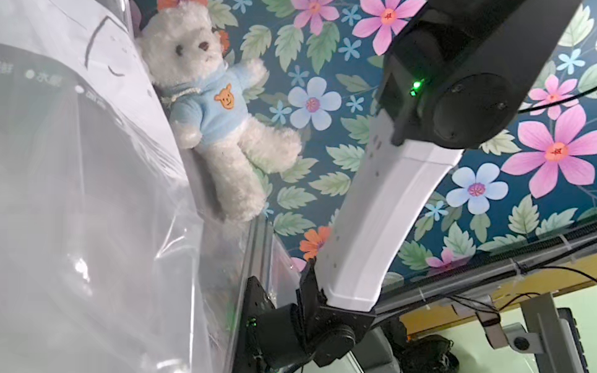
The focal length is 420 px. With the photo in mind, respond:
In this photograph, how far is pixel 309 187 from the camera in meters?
0.819

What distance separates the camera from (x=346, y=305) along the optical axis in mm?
457

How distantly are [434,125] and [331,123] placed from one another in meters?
0.455

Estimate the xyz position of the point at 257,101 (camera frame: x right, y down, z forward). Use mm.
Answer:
(-80, -145, 750)

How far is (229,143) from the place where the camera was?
0.624m

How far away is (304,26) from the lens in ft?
2.306

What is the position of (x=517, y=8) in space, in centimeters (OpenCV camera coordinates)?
(12.1, -9.8, 28.1)

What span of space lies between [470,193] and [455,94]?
556 millimetres

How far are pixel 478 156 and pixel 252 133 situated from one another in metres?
0.385

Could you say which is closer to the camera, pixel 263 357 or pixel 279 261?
pixel 263 357

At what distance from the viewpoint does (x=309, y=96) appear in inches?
29.49

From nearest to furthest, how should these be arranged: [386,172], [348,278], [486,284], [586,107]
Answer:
[386,172] < [348,278] < [586,107] < [486,284]

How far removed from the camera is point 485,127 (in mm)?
325

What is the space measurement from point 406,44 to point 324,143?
1.439 feet

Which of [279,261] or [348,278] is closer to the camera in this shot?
[348,278]

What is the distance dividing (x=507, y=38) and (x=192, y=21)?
413mm

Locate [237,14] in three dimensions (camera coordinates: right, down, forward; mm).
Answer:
(-106, -273, 691)

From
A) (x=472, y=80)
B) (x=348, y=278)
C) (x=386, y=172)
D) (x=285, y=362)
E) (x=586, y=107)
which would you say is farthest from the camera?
(x=586, y=107)

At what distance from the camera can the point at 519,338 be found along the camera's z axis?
991 millimetres

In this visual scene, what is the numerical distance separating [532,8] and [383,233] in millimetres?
188

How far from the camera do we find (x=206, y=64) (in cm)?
56.3

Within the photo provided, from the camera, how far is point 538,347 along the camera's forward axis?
3.075 ft
